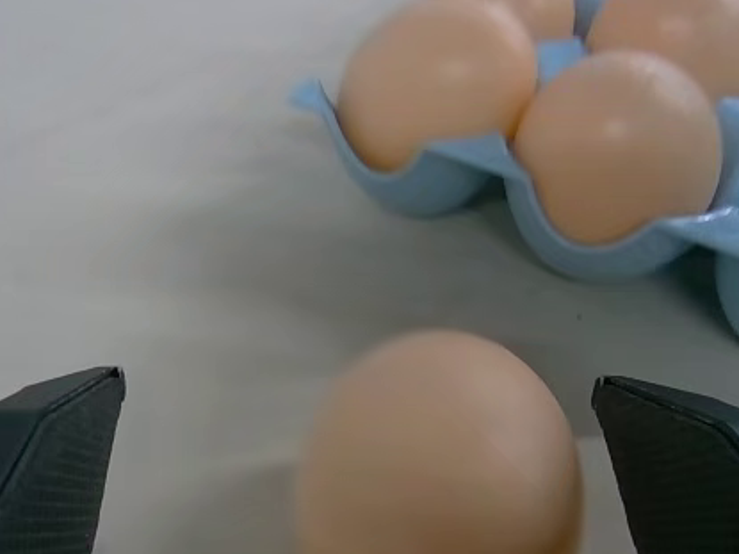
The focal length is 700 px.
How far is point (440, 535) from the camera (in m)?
0.08
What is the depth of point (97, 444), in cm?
9.0
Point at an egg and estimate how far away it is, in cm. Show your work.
Position in the image: (442, 487)
Endpoints: (298, 503), (581, 503)
Apparent span = 581 - 298 = 283 px
Real span ≈ 3.5 cm
Depth = focal length · real span / apparent span = 700 · 3.5 / 283 = 8.7 cm
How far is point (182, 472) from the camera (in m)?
0.12
